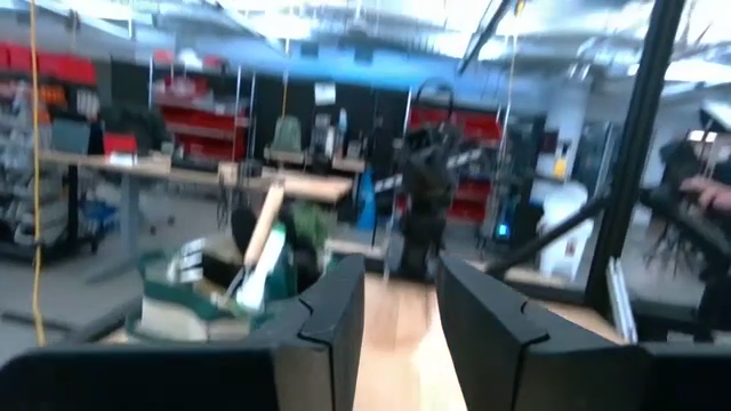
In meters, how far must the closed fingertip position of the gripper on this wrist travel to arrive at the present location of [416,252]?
0.655

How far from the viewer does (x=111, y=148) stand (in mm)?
2317

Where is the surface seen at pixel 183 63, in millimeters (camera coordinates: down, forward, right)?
(-1866, 4706, -2377)

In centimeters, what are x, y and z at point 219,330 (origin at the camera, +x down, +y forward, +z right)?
(8.9, 26.8, -10.8)

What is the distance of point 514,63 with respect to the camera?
4252 mm

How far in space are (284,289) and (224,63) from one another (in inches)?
199.93

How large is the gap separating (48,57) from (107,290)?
1487mm

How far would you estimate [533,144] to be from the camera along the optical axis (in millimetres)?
4028

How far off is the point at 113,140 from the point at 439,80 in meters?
3.388

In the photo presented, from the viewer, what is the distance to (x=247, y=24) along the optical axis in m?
4.578

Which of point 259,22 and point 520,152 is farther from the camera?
point 259,22

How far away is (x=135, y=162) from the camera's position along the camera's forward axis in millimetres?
2244

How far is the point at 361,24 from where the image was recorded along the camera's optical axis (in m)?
4.358

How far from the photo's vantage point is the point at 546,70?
4.197m

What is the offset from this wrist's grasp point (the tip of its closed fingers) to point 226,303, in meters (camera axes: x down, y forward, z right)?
(0.052, 0.166, -0.116)

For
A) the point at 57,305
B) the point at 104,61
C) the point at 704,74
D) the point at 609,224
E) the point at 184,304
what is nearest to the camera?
the point at 184,304

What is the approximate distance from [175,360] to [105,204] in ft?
12.240

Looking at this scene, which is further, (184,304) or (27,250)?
(27,250)

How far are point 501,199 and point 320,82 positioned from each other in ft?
8.396

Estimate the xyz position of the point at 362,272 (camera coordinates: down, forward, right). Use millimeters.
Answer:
(17, 99, -2)

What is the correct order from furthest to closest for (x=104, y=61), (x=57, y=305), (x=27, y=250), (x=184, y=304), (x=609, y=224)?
(x=104, y=61)
(x=27, y=250)
(x=57, y=305)
(x=609, y=224)
(x=184, y=304)

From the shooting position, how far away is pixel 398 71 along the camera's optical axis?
4453 mm

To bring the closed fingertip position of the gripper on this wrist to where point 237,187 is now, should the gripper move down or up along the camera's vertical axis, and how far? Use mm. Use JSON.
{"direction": "up", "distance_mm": 138}

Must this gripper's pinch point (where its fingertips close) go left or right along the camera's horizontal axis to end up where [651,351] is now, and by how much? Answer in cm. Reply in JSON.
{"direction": "right", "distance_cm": 1.7}

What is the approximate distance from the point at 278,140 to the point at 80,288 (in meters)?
2.509

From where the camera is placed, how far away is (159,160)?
7.719 ft

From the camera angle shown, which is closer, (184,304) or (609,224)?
(184,304)
